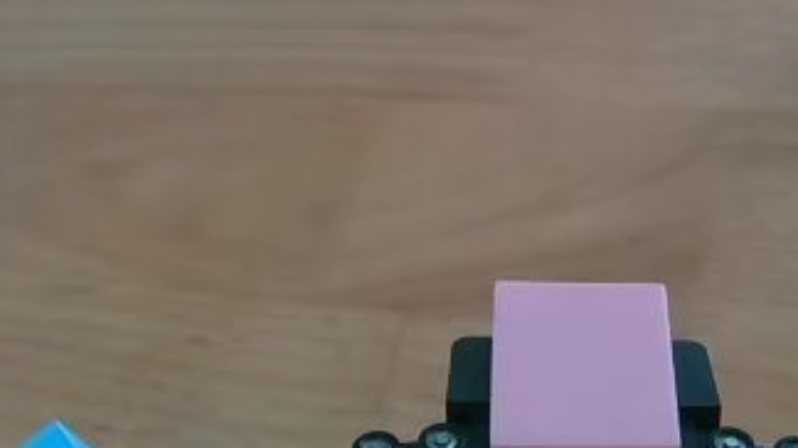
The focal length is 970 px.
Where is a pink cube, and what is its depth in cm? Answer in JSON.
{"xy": [587, 436], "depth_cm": 14.5}
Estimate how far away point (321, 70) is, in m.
0.325
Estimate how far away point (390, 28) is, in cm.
33.2
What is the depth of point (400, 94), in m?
0.309
